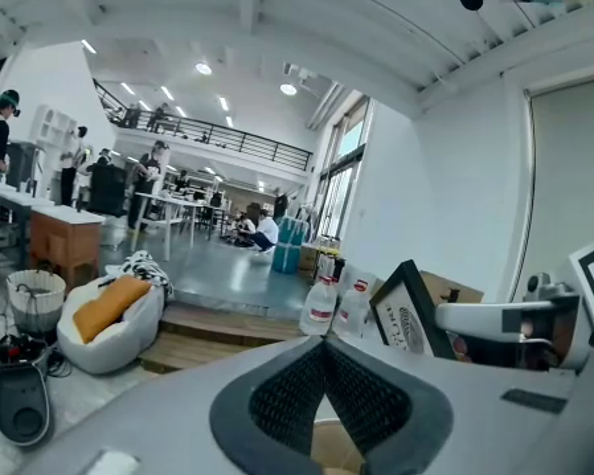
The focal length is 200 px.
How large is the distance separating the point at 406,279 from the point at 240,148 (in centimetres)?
745.0

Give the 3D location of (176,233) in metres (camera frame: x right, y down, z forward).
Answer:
(-2.503, -0.083, 3.895)

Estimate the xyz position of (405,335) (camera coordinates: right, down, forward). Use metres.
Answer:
(0.132, 0.123, 0.211)

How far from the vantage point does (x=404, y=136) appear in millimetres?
2032

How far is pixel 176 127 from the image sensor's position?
19.892 feet

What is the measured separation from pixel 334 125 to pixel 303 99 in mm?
1410

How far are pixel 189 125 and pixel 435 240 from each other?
26.220ft

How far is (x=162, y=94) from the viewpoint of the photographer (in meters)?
5.85

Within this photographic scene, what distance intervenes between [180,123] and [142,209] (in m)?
5.91

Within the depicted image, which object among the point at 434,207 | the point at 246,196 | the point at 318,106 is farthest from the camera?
the point at 246,196

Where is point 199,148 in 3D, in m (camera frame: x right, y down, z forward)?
(-3.368, -2.992, 6.237)

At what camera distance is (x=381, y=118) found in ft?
8.62

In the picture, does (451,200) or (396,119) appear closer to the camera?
(451,200)

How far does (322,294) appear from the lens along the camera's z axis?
64.85 inches

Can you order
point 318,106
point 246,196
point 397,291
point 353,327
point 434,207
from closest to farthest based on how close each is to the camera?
point 397,291
point 434,207
point 353,327
point 318,106
point 246,196

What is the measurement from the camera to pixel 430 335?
0.16m

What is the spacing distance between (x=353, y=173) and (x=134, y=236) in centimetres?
384.8

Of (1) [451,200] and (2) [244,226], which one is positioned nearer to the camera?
(1) [451,200]

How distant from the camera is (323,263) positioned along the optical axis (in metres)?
2.24

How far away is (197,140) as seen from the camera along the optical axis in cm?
625.6

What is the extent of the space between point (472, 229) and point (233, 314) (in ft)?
6.66

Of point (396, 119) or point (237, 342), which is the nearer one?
point (237, 342)

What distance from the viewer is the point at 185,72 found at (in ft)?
16.53
